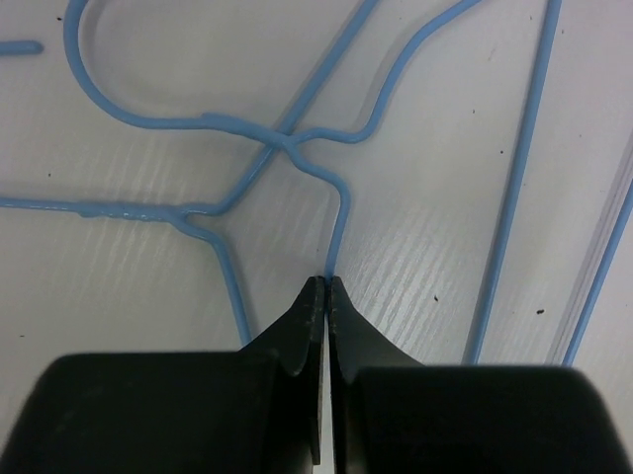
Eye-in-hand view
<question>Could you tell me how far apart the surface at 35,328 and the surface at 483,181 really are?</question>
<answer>18.0 cm</answer>
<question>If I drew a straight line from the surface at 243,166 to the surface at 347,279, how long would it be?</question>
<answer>5.9 cm</answer>
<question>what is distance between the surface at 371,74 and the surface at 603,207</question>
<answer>11.6 cm</answer>
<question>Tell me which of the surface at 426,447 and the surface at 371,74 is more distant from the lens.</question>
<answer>The surface at 371,74</answer>
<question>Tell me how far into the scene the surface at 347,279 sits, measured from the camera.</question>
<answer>15.3 cm</answer>
